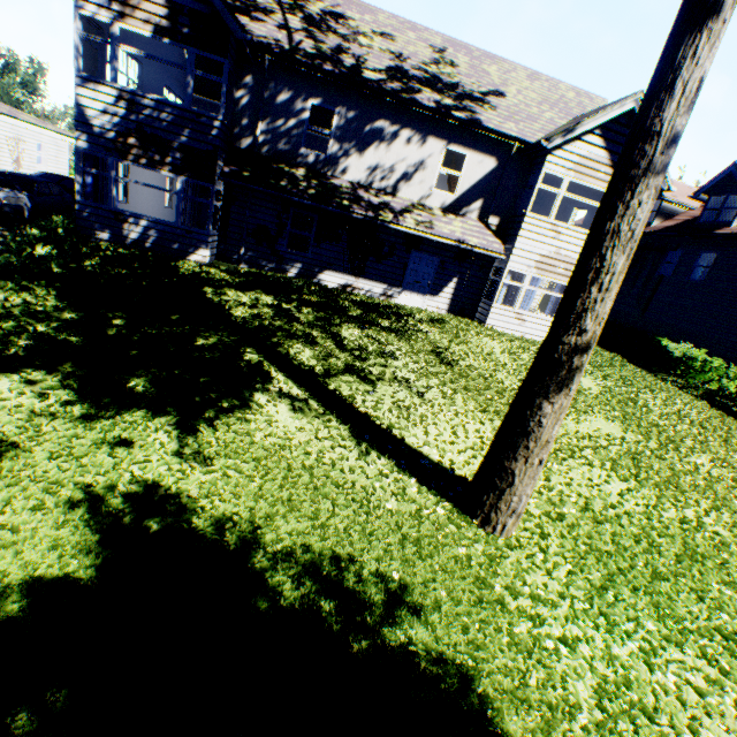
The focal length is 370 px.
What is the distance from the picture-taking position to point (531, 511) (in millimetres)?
5910

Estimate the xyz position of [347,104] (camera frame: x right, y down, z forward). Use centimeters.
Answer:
(-74, -917, 1278)

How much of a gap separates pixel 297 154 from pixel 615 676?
1518 centimetres

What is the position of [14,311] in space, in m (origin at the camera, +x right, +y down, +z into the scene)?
(-6.54, -1.05, 6.80)

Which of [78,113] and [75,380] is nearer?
[75,380]

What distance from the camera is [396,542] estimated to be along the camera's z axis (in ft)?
15.2

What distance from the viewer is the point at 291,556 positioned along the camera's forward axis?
4129mm

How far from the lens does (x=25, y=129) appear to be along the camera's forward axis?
22.1 meters

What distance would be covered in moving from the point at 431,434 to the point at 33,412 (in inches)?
238

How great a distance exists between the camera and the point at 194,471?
4793 mm

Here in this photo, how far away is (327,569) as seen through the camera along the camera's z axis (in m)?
4.08

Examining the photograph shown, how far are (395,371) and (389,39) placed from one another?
14394mm

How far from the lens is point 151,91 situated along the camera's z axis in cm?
1581

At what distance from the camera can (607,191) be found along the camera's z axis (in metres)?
4.21

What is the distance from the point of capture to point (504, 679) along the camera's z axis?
354 centimetres

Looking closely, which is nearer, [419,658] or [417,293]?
[419,658]

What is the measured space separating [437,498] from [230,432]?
10.6ft

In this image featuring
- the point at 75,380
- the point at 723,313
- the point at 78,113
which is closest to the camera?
the point at 75,380

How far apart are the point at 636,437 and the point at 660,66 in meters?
8.31

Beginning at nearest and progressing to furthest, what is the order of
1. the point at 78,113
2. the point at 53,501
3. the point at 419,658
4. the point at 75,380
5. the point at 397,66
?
the point at 419,658, the point at 53,501, the point at 75,380, the point at 78,113, the point at 397,66

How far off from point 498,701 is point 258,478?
350 centimetres

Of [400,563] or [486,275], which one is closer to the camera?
[400,563]

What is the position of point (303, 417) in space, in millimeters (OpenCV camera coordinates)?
(-1123, 845, 6359)
